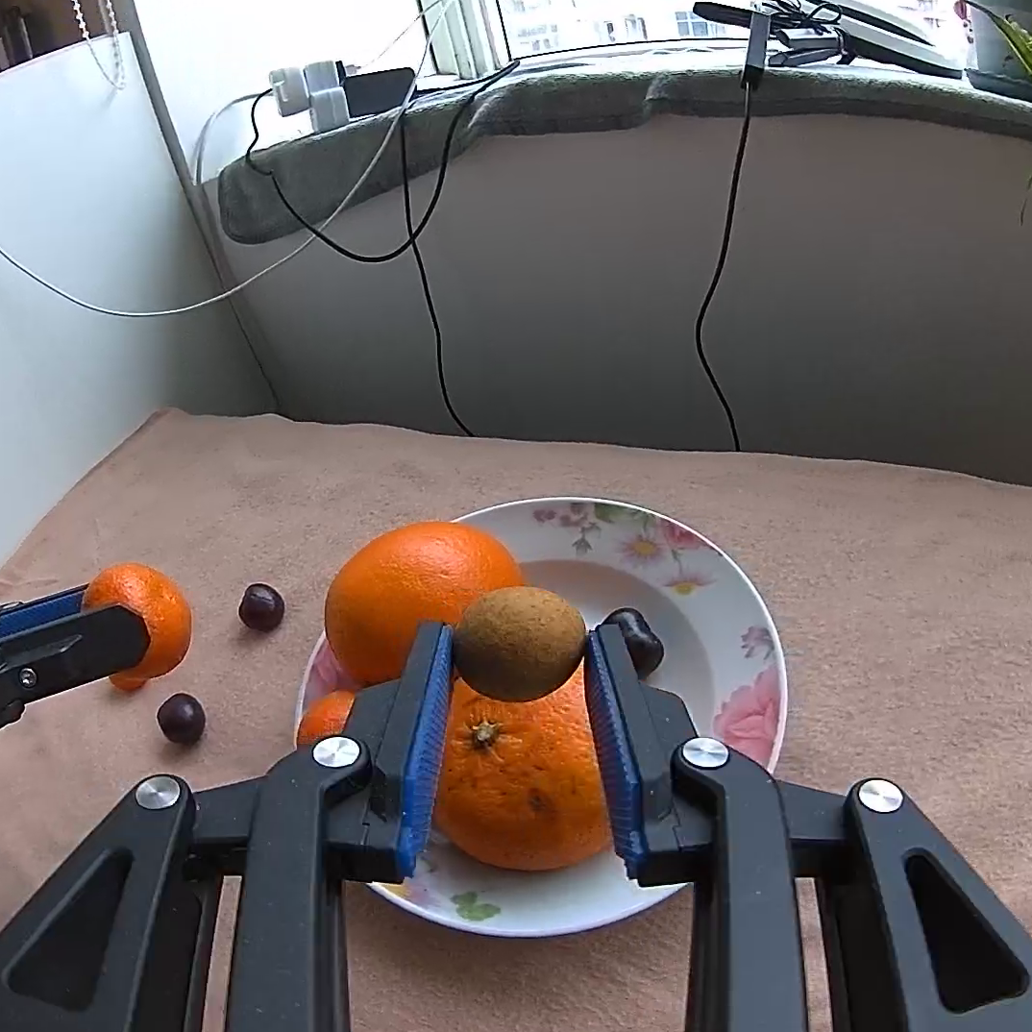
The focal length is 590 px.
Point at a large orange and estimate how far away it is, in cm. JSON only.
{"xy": [418, 601], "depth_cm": 18.7}
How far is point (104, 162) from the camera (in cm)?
39.5
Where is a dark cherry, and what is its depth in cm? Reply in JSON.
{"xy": [644, 639], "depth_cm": 20.7}
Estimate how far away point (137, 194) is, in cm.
44.2
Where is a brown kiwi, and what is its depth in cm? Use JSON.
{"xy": [521, 644], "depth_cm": 11.2}
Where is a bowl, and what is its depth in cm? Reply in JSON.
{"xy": [740, 596], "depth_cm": 20.5}
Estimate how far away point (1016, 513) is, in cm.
22.4
